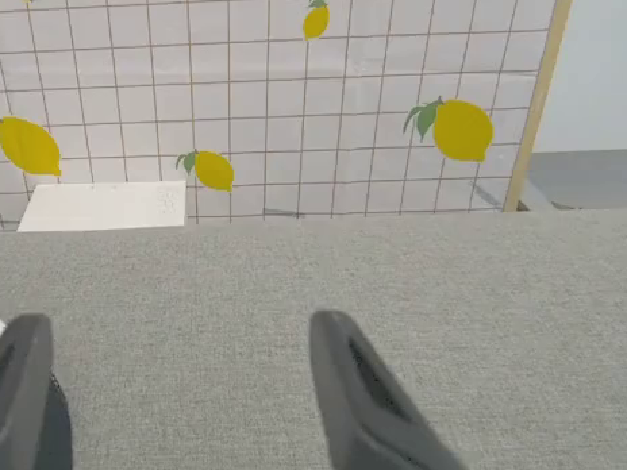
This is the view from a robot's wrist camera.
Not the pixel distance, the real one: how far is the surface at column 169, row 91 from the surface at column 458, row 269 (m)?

0.58 meters

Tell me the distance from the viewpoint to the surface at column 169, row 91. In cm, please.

88 centimeters

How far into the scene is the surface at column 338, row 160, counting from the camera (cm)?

97 centimeters

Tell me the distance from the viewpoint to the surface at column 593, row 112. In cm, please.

121 centimeters

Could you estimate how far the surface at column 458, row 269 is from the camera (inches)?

16 inches

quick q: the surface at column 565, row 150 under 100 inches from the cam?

Yes

